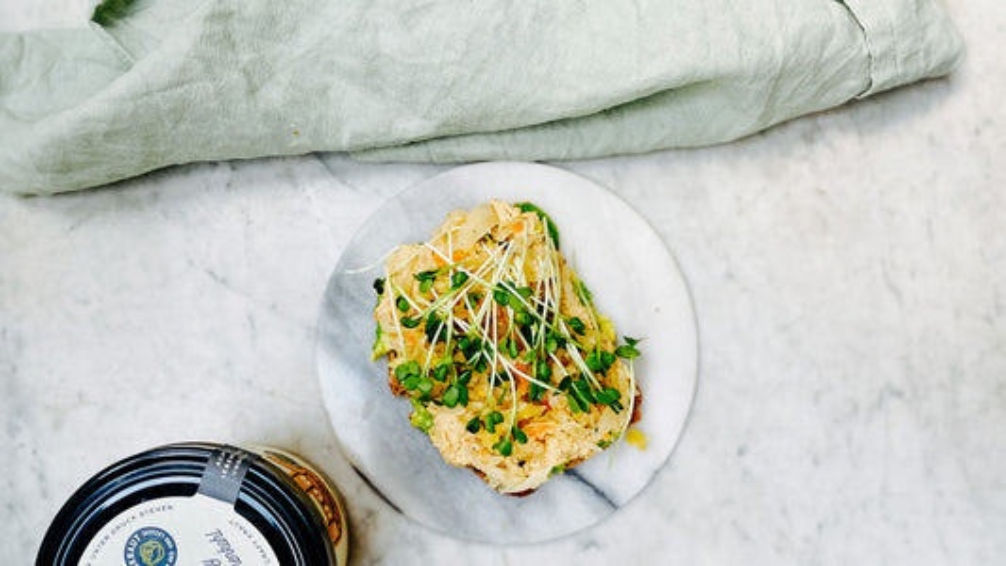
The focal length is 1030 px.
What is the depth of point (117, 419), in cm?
48.2
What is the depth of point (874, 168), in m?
0.495
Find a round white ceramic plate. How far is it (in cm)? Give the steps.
Pixel: (616, 295)
Opposite edges: (355, 468), (661, 242)
Apparent span = √((661 − 355)² + (468 − 242)²) = 380 px
Real span ≈ 17.3 cm
Depth = focal length × real span ÷ apparent span = 1030 × 17.3 ÷ 380 = 46.9 cm
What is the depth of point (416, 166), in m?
0.486
